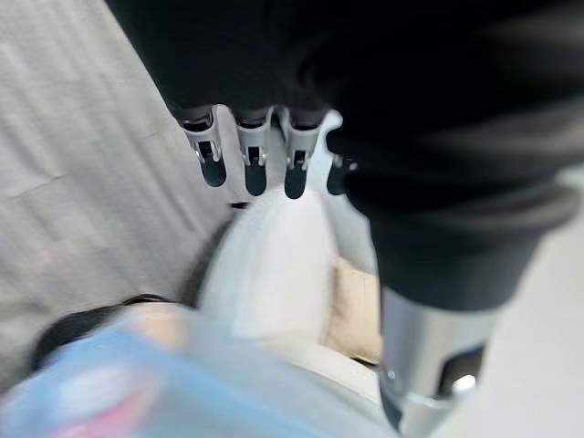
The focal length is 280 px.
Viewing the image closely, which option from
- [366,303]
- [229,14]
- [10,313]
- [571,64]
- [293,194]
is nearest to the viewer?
[571,64]

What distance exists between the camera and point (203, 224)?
894 mm

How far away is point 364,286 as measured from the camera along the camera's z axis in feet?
2.813

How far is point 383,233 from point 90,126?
0.817m

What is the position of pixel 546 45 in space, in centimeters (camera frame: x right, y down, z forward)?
(3.2, -2.4, 3.6)

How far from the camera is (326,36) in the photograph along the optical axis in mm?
47

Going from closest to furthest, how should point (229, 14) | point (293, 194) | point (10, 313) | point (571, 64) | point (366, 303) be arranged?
point (571, 64) → point (229, 14) → point (293, 194) → point (10, 313) → point (366, 303)

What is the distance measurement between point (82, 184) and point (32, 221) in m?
0.123

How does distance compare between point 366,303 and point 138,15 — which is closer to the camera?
point 138,15

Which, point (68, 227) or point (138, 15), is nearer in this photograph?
point (138, 15)

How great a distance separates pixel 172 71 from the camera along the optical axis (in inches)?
3.31

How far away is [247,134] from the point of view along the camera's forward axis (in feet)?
0.512

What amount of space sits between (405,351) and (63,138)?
77.4 cm

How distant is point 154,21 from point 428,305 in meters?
0.096

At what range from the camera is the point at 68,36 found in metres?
0.651

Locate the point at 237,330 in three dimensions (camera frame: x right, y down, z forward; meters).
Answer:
(-0.124, 0.195, 0.583)

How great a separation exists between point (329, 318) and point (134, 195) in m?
0.583

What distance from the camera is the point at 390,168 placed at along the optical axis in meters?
0.055

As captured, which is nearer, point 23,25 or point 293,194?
point 293,194

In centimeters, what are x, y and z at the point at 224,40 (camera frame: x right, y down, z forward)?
(-1.6, -4.2, 6.2)

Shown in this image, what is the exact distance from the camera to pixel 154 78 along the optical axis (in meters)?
0.090

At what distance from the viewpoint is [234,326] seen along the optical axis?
0.591 m

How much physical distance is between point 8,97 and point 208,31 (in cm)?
73.9
